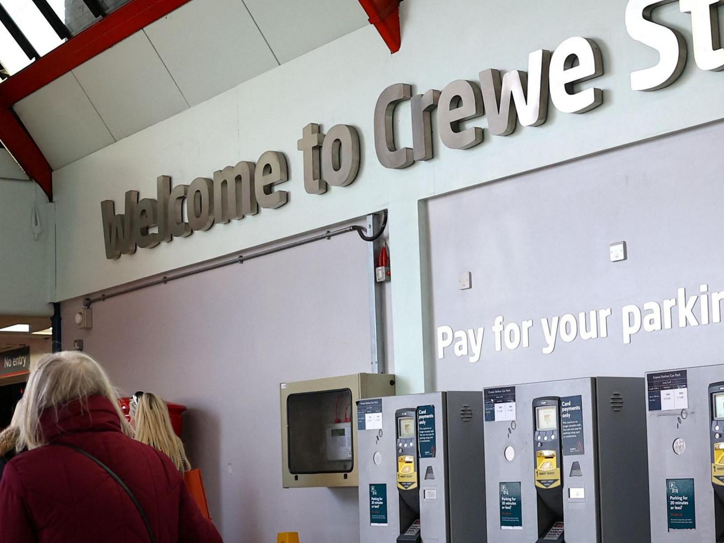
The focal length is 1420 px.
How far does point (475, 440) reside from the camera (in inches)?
268

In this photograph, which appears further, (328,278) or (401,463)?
(328,278)

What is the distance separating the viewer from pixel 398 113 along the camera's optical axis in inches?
309

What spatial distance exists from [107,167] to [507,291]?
439cm

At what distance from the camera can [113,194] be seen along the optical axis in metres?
10.5

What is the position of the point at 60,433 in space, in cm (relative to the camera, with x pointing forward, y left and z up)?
(287, 62, -33)

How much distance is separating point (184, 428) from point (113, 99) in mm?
2470

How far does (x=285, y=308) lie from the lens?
8.76m

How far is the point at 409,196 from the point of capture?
7747 mm

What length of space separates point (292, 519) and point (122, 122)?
339 centimetres

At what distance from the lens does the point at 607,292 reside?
6654 millimetres

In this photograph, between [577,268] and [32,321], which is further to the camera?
[32,321]

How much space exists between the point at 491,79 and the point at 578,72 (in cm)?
59

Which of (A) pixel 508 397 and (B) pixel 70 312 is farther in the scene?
(B) pixel 70 312

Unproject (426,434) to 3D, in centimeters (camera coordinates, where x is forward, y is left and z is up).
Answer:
(668, -30, -76)

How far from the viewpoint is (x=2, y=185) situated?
438 inches

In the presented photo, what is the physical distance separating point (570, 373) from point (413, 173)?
5.14 ft

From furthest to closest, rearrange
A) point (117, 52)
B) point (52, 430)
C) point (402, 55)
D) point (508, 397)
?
point (117, 52), point (402, 55), point (508, 397), point (52, 430)

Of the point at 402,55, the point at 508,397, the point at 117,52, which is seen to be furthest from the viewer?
the point at 117,52

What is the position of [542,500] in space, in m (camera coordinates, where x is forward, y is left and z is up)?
(6.09, -0.76, -0.97)

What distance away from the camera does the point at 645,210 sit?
21.4ft

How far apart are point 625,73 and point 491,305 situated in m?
1.35

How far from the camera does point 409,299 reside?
304 inches
